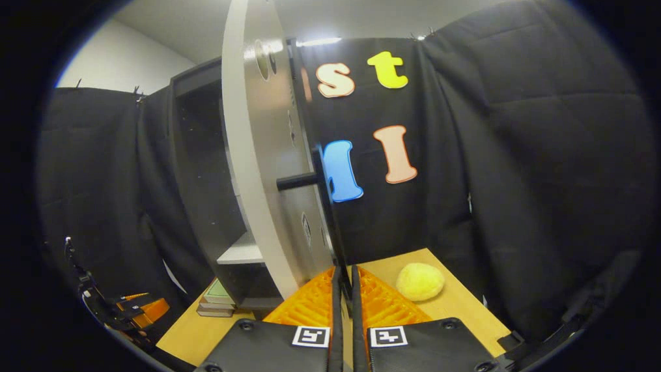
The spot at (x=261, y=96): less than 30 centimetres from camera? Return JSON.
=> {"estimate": true}
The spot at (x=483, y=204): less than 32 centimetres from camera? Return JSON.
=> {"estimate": false}
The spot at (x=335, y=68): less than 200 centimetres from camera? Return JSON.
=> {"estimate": true}
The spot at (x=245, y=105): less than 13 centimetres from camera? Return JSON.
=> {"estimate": true}
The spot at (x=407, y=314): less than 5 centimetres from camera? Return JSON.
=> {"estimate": false}
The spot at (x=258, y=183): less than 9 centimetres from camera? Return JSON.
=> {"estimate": false}
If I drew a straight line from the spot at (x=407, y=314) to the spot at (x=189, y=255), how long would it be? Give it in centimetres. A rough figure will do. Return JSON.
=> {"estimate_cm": 121}
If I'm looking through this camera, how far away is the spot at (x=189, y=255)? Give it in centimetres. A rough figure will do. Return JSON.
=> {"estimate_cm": 89}
